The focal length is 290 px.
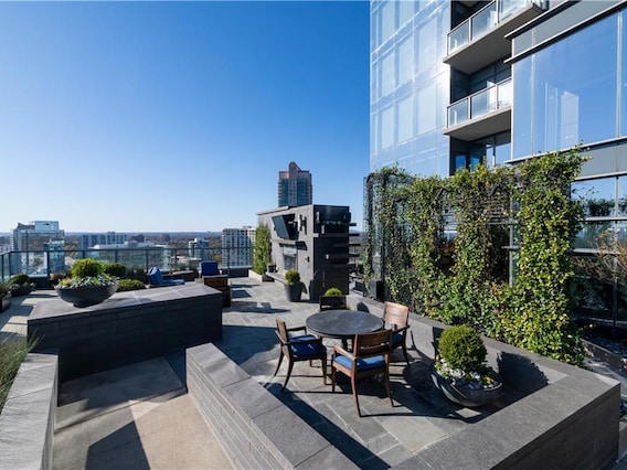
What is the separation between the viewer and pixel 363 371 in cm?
312

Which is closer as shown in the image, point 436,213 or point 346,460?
point 346,460

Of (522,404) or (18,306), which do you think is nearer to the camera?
(522,404)

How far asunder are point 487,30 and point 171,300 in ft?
34.7

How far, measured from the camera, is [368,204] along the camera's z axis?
6.88 meters

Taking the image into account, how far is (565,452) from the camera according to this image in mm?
1975

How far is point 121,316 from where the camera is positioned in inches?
179

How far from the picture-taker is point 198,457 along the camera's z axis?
250 cm

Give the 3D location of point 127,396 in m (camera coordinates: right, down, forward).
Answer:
(-2.23, 1.95, 3.60)

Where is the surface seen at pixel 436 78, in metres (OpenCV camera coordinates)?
(4.29, -5.39, 9.74)

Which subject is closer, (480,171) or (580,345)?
(580,345)

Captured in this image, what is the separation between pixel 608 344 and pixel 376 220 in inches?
182

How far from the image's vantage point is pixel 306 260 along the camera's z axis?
29.3 feet

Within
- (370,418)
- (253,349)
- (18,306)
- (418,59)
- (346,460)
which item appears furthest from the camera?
(418,59)

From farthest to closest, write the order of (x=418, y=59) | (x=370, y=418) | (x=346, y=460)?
(x=418, y=59)
(x=370, y=418)
(x=346, y=460)

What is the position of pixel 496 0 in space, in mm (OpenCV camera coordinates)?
(5134, -6550, 7788)

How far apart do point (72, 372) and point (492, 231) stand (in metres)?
6.41

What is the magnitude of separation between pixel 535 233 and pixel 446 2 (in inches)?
388

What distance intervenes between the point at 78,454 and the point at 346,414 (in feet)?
7.90

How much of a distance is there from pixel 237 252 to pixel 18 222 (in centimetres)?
788

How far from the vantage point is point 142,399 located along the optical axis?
3511mm

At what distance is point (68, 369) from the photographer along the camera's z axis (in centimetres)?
410

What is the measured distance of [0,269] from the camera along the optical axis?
8.53 meters
